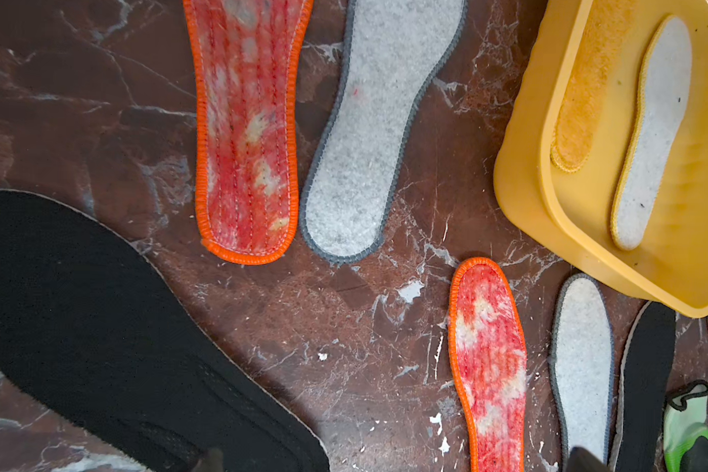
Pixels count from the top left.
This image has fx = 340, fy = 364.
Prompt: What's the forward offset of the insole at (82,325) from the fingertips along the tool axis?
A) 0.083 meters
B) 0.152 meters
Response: A) 0.083 meters

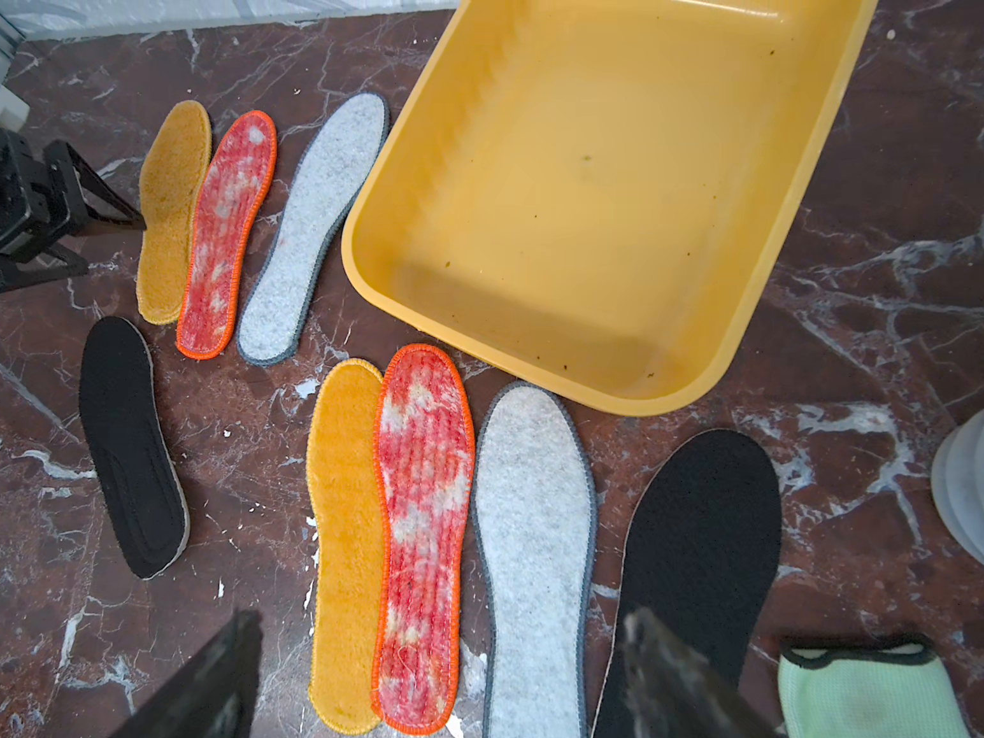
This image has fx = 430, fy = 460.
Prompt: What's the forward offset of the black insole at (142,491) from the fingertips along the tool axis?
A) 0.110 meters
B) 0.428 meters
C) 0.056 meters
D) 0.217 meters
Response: D) 0.217 meters

